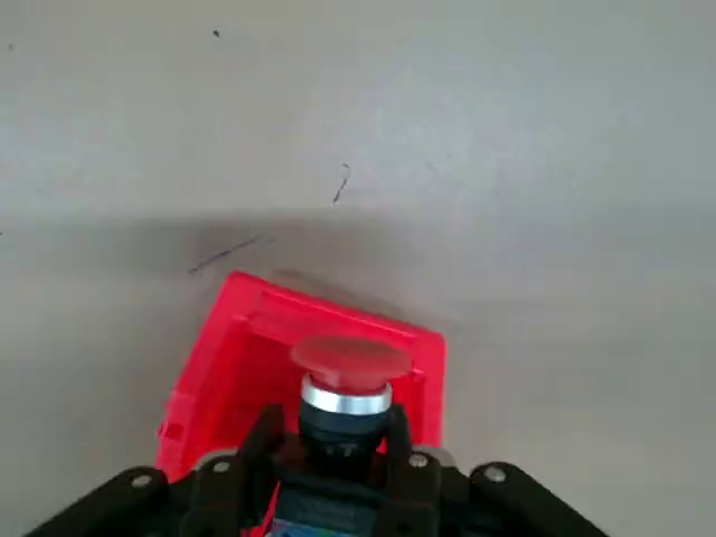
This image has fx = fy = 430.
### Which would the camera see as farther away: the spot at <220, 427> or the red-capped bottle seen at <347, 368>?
The spot at <220, 427>.

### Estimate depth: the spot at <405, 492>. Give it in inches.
3.7 in.

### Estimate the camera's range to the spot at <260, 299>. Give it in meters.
0.200 m.

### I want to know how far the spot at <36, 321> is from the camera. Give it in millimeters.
241 mm.

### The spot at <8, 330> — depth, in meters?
0.242 m.

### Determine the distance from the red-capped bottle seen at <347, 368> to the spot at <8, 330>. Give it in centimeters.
22.5 cm.

